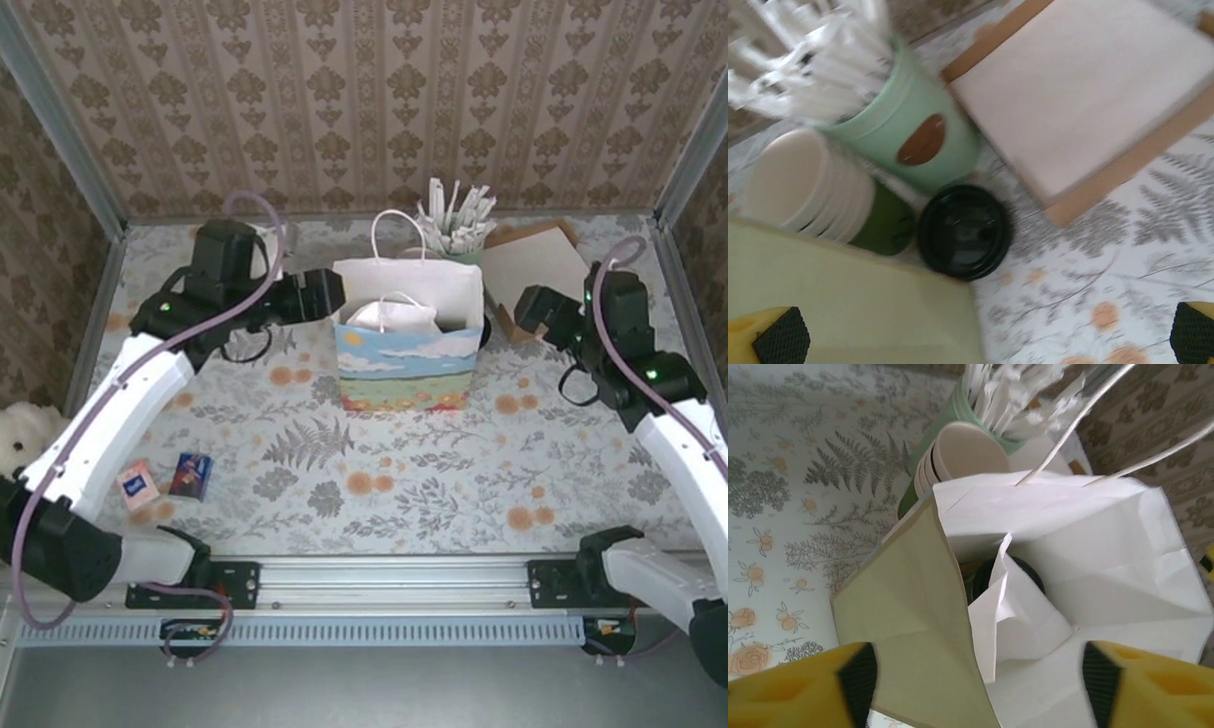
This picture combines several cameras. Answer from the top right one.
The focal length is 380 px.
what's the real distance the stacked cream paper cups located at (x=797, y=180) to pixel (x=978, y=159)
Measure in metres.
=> 0.187 metres
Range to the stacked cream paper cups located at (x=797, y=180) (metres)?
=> 0.294 metres
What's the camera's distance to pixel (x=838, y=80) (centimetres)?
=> 24.7 centimetres
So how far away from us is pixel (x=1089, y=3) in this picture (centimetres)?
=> 37.4 centimetres
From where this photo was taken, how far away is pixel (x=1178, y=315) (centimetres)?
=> 9.1 centimetres
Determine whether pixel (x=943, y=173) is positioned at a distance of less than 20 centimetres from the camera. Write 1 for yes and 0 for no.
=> 0
